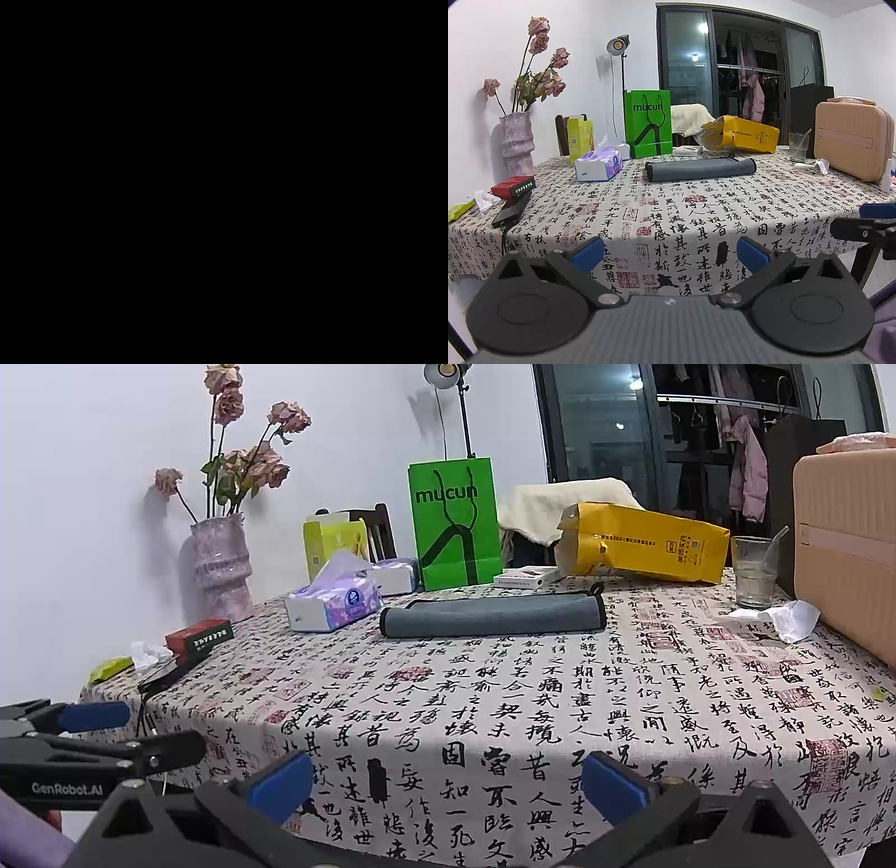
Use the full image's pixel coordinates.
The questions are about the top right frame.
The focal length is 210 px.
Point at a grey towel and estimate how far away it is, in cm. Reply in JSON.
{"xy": [700, 169], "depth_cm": 52.0}
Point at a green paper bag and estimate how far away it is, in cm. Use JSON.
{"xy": [648, 123], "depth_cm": 79.3}
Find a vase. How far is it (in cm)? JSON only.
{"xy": [517, 143], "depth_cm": 55.4}
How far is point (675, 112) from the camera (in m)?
1.652
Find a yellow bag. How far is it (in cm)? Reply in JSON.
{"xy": [742, 136], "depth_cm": 75.0}
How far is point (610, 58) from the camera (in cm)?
176.3
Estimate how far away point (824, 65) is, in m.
1.967
